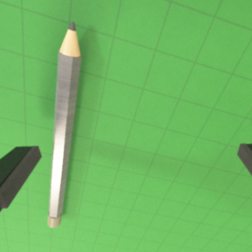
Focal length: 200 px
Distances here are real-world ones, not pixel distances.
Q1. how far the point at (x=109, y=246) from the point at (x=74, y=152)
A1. roughly 9.1 centimetres

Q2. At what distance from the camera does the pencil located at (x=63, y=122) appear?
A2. 8.4 centimetres from the camera.

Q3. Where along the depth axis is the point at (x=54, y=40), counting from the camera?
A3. Its depth is about 7.4 centimetres.

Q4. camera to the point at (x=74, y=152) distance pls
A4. The depth is 10.2 centimetres.

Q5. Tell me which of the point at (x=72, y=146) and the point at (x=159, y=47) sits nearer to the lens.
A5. The point at (x=159, y=47) is in front.

